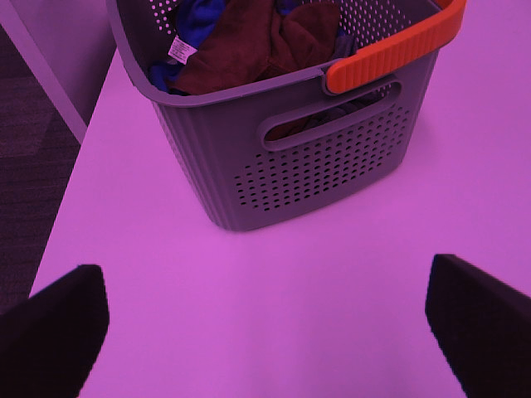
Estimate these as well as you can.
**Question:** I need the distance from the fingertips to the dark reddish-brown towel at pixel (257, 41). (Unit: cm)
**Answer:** 41.0

